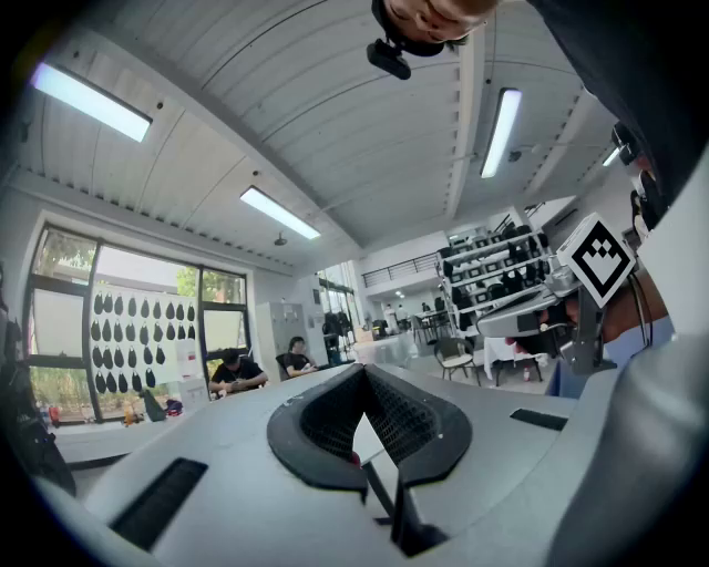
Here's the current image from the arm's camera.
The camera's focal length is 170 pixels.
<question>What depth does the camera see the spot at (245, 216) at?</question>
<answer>Roughly 199.6 centimetres from the viewpoint.</answer>
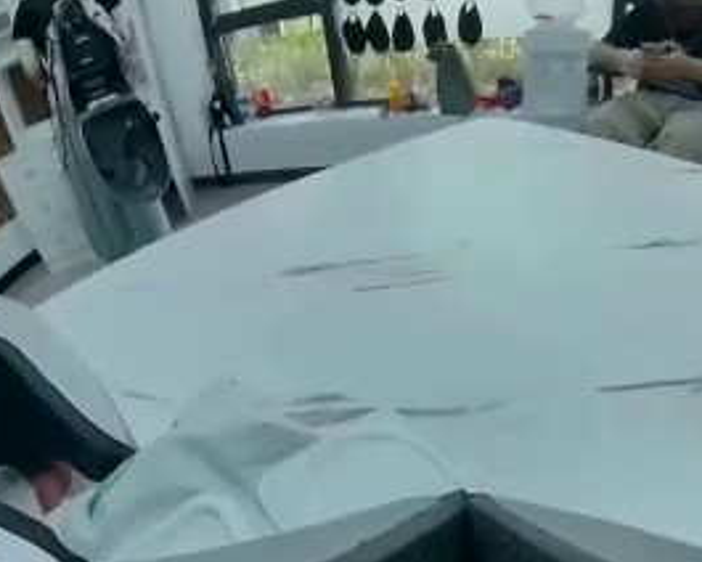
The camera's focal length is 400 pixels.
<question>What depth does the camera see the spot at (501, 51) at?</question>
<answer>Roughly 207.2 centimetres from the viewpoint.</answer>
